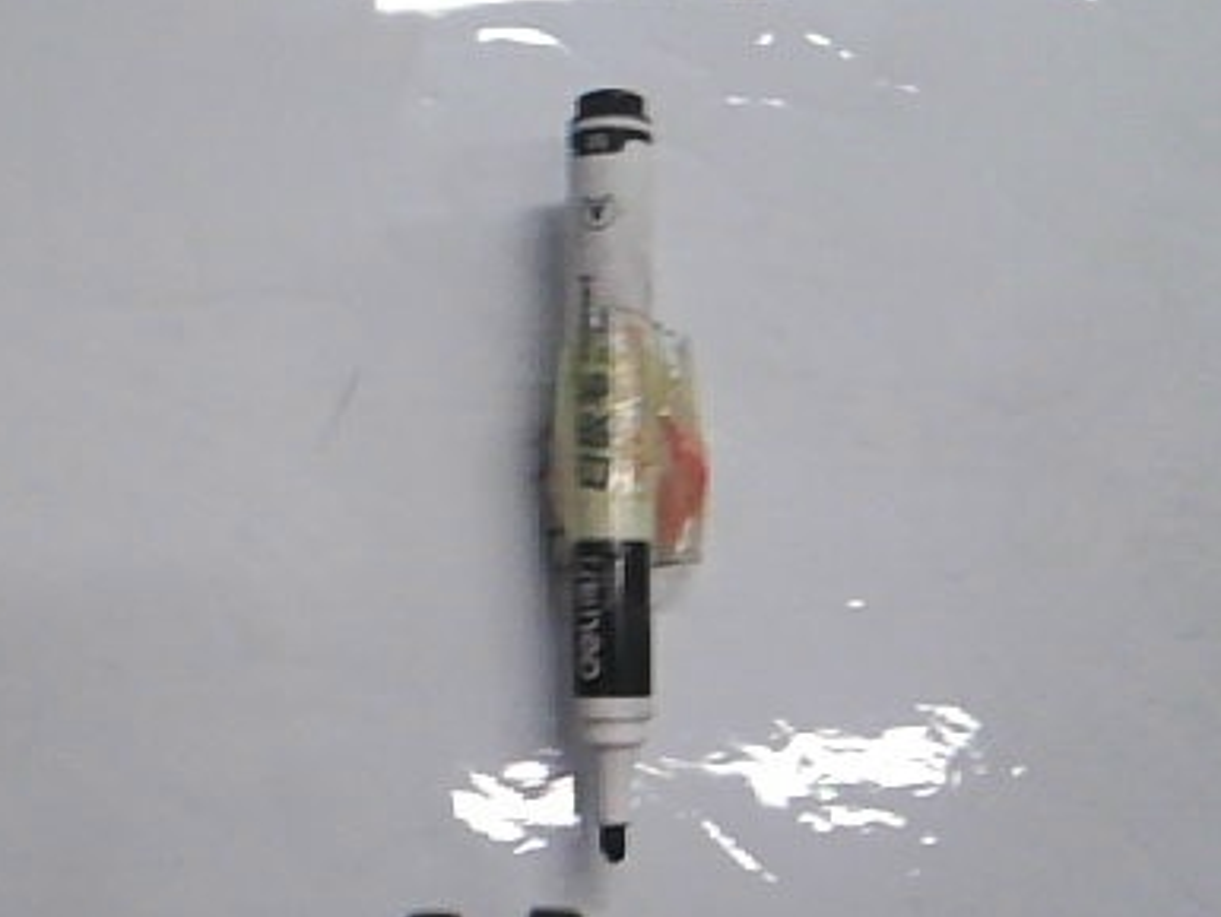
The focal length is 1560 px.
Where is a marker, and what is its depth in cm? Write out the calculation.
Pixel: (604, 429)
Opposite edges: (602, 90), (609, 861)
Apparent size = √((609 − 602)² + (861 − 90)²) = 771 px
Actual size ≈ 13.5 cm
Distance from the camera = focal length × actual size / apparent size = 1560 × 13.5 / 771 = 27.3 cm
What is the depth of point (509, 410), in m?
0.298
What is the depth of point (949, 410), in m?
0.305
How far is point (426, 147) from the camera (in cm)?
30.1
